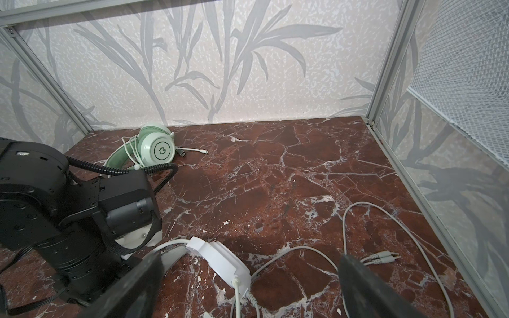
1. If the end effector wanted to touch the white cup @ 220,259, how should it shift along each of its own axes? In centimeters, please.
Move the gripper 4.0 cm to the left, 16.0 cm down and 11.9 cm forward.
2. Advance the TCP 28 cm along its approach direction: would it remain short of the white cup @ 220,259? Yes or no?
No.
